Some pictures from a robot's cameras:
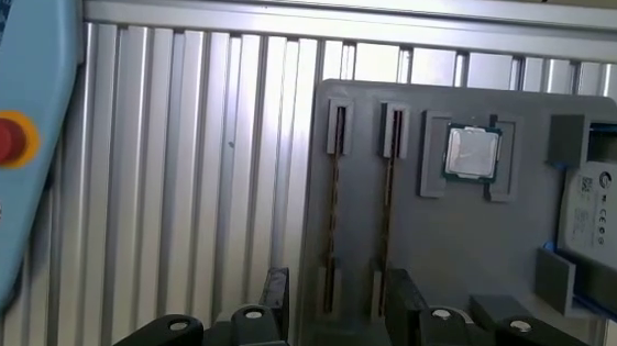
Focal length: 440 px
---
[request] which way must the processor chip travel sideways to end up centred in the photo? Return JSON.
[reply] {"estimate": "left"}
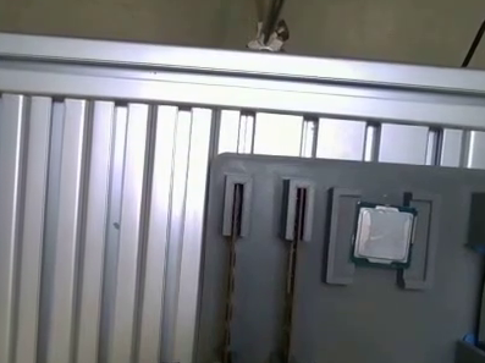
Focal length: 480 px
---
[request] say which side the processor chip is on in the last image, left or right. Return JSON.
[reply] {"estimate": "right"}
